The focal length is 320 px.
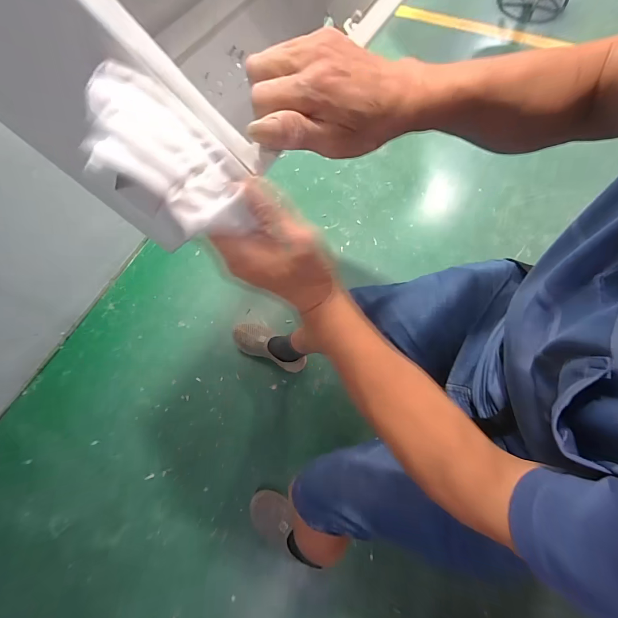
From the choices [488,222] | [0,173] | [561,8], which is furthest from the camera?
[561,8]

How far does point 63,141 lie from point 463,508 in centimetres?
57.8

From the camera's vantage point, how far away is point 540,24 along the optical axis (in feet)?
5.743

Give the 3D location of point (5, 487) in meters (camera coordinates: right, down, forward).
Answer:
(-0.873, 0.513, 0.923)

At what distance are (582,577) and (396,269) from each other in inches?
41.13

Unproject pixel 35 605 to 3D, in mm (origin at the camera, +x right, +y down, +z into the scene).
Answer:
(-697, 755, 817)

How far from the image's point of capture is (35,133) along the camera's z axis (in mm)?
388

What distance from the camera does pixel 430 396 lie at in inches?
10.37

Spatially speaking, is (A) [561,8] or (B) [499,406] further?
(A) [561,8]

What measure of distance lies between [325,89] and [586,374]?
0.851ft

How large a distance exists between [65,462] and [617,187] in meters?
1.302

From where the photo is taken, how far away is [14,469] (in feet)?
3.069

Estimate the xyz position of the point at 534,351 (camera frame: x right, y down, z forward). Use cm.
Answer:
(19.9, 3.8, 28.3)

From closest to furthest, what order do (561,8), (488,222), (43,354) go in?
(43,354) → (488,222) → (561,8)

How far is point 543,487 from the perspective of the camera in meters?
0.203

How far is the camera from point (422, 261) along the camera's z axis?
3.904 ft

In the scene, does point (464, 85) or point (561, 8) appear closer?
point (464, 85)

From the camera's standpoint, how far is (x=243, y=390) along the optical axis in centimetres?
98.9

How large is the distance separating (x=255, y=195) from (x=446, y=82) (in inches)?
7.30

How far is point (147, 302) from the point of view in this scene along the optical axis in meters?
1.118

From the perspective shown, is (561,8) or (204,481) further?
(561,8)

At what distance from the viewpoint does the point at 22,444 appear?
957 millimetres

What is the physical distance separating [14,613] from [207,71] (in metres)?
1.339
